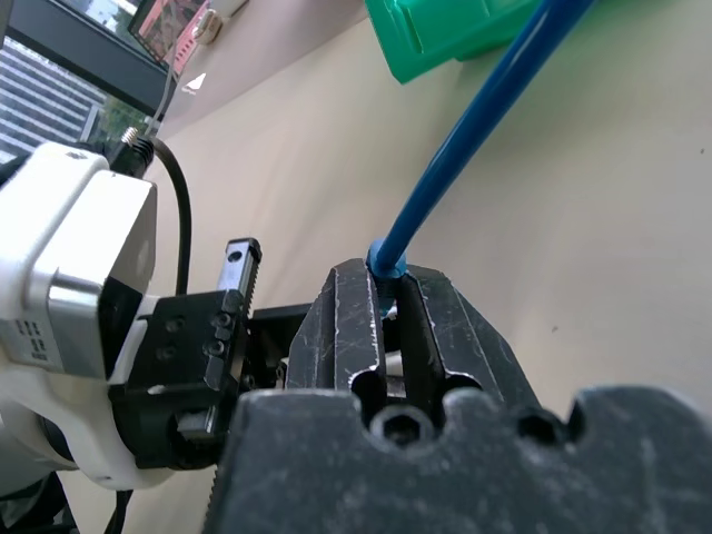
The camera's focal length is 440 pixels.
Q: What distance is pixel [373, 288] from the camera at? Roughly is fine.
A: About 8 cm
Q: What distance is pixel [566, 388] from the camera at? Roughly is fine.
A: About 12 cm
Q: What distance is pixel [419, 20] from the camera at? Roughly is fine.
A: About 17 cm
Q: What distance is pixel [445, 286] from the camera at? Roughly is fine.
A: About 8 cm
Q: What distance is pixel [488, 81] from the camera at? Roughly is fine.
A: About 7 cm
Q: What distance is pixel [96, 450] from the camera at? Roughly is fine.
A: About 12 cm
